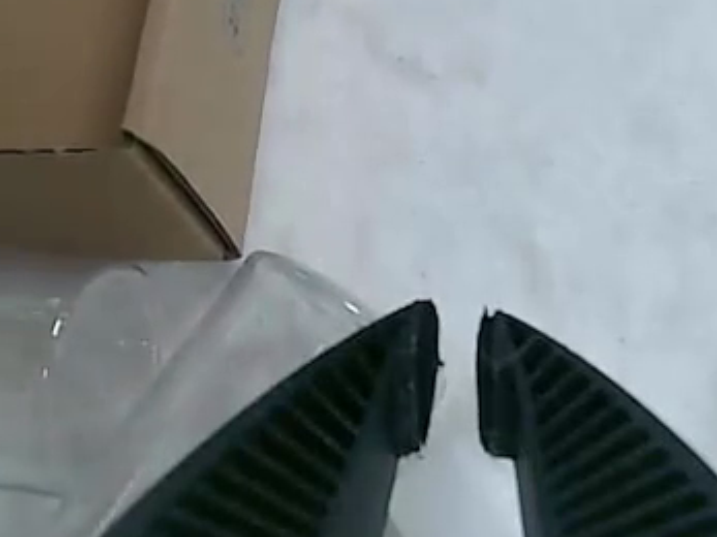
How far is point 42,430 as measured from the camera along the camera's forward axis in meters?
0.211

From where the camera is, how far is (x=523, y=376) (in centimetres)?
12.3

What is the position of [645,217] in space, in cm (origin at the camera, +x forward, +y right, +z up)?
(20.9, 6.6, 1.2)

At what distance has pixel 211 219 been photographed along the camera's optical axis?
0.203 meters

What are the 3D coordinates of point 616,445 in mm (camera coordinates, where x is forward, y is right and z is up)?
(106, 30, -21)

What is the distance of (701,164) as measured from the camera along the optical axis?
0.211 metres

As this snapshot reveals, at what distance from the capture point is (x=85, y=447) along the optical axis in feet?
0.684

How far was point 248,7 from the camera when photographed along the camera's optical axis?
8.78 inches

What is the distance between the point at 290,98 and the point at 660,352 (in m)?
0.109

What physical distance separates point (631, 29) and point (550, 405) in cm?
14.4

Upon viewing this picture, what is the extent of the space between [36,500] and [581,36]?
0.163 m

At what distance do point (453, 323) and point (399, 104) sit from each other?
58 mm

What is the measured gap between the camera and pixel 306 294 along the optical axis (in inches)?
8.48

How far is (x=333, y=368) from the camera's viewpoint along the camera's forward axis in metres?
0.127

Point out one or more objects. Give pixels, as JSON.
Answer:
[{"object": "clear plastic bag", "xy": [7, 358]}]

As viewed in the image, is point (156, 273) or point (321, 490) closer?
point (321, 490)

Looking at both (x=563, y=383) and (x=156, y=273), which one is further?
(x=156, y=273)
